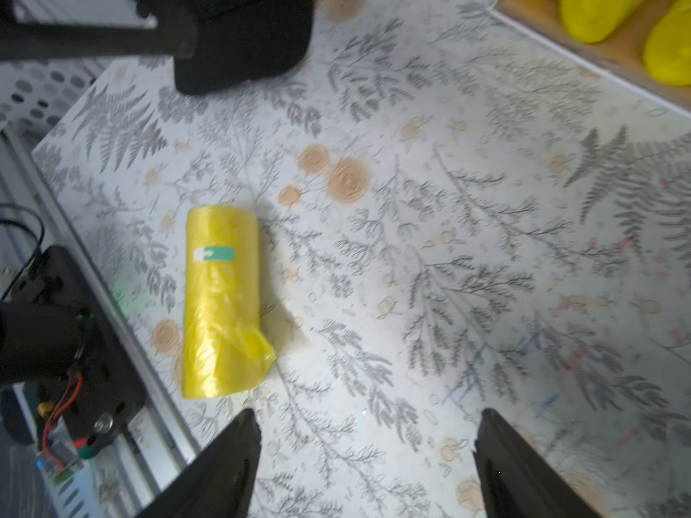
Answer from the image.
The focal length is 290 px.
The picture puts the point at <188, 298> at a depth of 21.9 cm.
The real-world distance between the point at <551, 344> and the point at <458, 247> is approximately 8.6 cm.
The camera sees the point at <458, 247> at a depth of 21.4 cm.
The segment joining the point at <490, 112> and the point at <188, 298> has a length of 26.8 cm.
